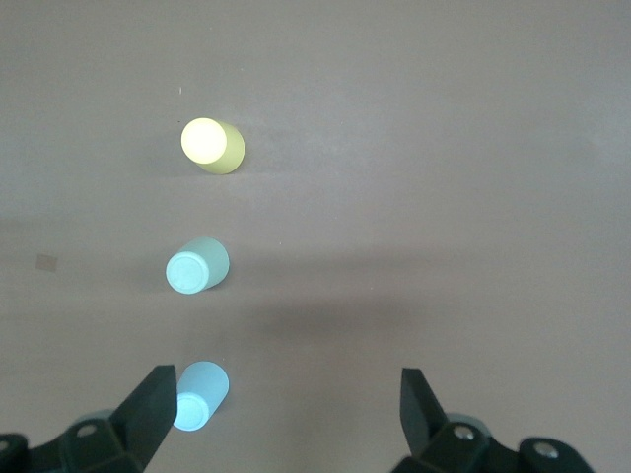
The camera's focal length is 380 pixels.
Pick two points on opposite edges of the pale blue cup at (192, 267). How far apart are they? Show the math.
True span ~ 9.5 cm
Endpoints: (167, 280), (226, 251)
Span in the image = sqrt((226 - 167)**2 + (280 - 251)**2) = 66 px
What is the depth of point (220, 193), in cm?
56.1
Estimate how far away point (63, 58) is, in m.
0.534
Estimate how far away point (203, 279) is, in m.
0.491
